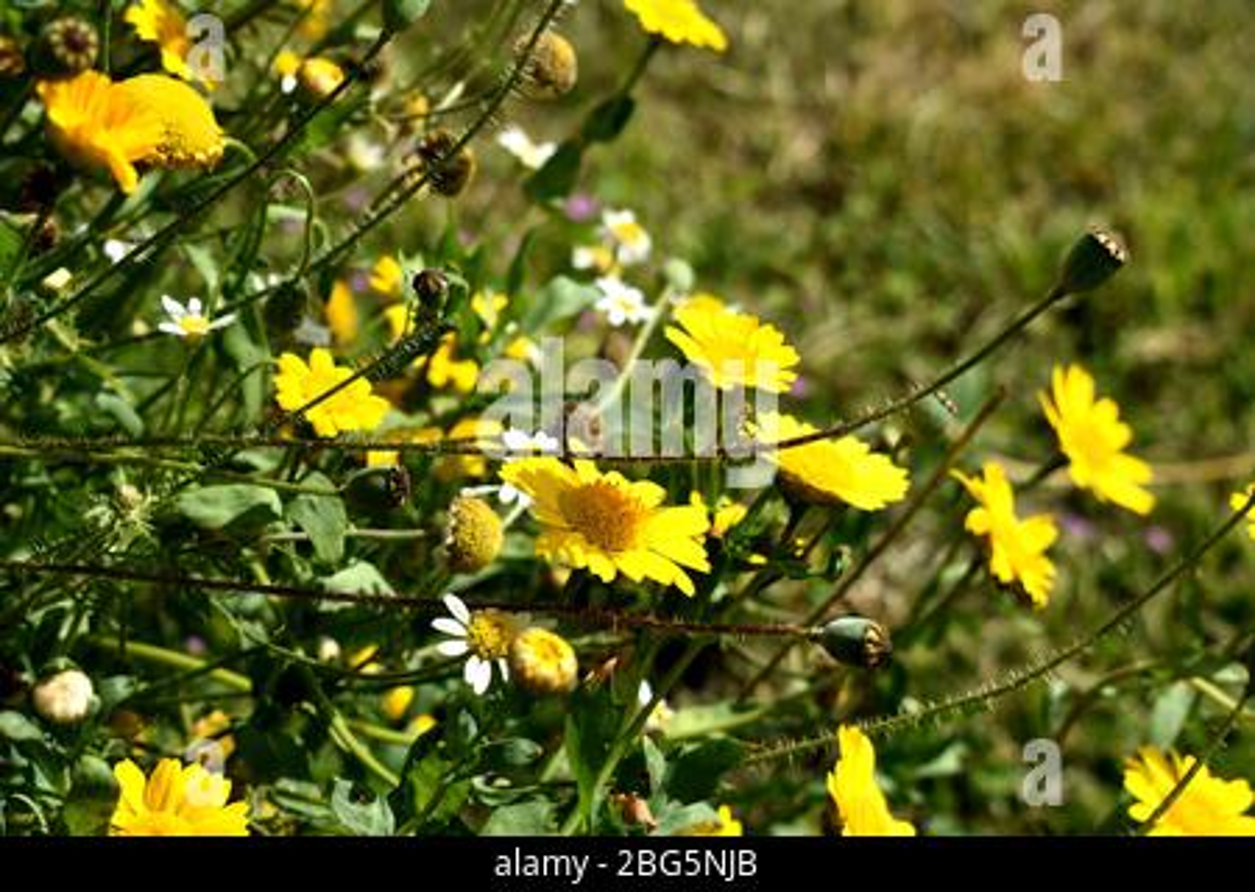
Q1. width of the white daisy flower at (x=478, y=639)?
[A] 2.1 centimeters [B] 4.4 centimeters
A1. [A] 2.1 centimeters

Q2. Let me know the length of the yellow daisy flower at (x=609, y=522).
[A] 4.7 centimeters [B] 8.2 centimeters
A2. [A] 4.7 centimeters

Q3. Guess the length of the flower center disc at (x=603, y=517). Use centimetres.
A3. 1.7 centimeters

